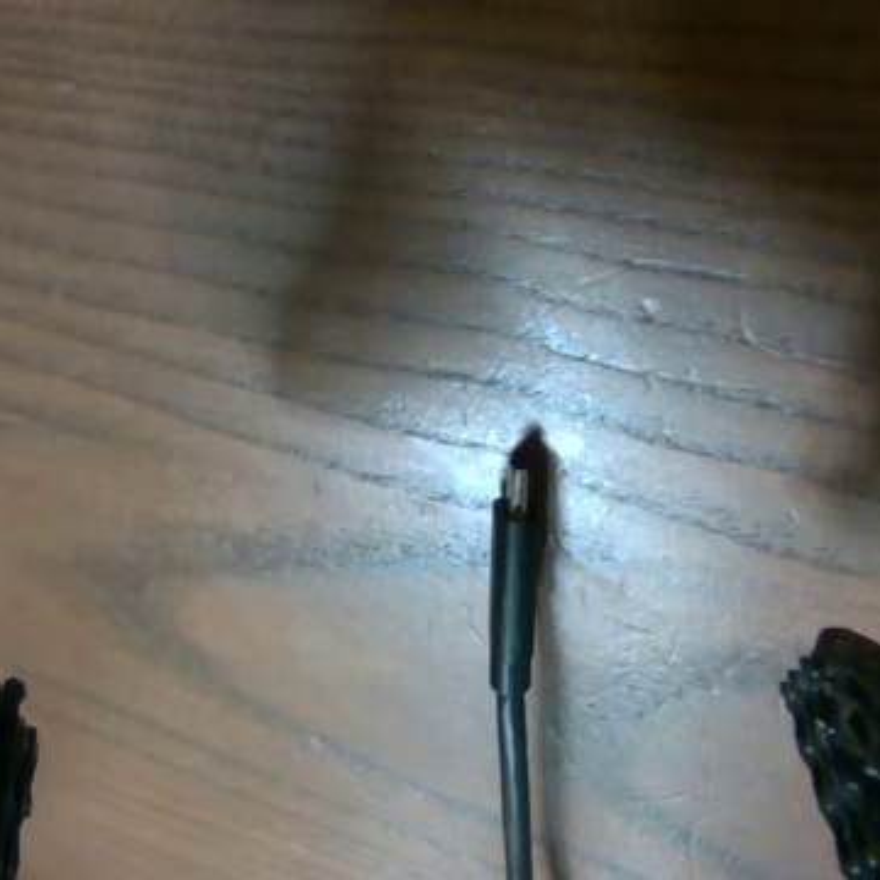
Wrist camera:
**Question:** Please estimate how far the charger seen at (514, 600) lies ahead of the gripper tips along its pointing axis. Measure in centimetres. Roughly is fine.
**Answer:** about 3 cm

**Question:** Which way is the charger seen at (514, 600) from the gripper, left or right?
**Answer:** right

